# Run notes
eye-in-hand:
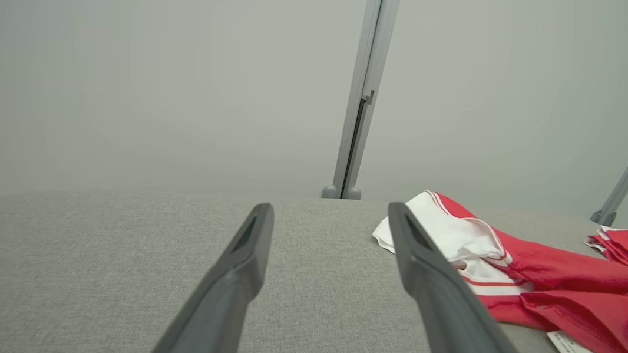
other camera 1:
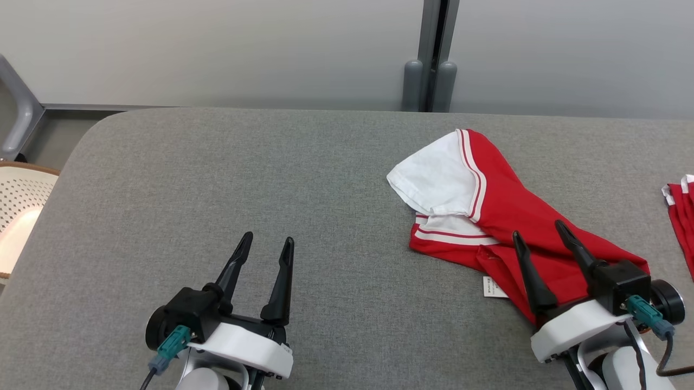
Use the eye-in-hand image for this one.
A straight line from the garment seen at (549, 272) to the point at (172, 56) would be 730 mm long.
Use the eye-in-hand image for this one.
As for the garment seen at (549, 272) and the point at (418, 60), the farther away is the point at (418, 60).
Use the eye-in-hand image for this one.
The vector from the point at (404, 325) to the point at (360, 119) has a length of 586 mm.
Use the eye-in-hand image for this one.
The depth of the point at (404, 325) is 238 mm.
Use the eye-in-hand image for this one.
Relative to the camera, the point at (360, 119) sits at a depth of 753 mm.
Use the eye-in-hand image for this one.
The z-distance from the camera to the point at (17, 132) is 652 mm.
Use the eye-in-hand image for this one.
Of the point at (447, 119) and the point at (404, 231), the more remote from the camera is the point at (447, 119).
